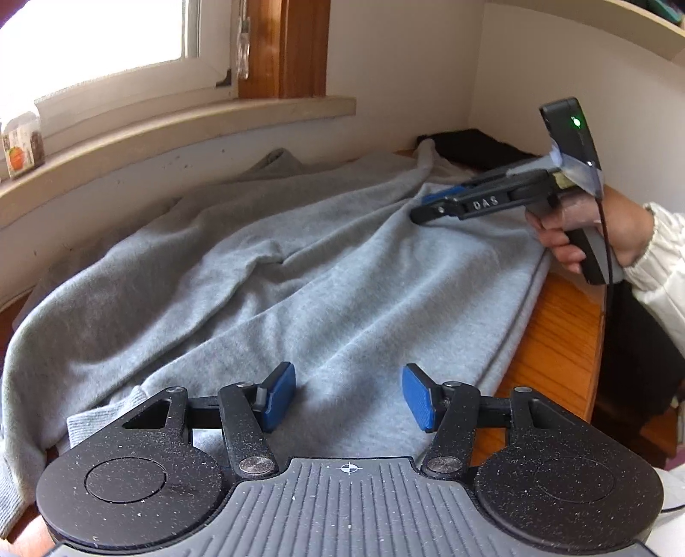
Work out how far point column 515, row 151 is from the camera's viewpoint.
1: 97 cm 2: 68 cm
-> 2
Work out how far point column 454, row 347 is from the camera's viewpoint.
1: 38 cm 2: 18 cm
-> 2
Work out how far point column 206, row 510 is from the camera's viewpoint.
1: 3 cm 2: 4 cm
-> 2
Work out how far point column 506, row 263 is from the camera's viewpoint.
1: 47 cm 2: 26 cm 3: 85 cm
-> 2
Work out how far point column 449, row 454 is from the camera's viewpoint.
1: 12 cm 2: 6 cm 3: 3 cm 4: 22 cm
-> 2
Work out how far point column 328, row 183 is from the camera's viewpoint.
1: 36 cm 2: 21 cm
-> 1
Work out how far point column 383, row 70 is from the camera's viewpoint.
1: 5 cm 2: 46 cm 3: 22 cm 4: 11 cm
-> 2
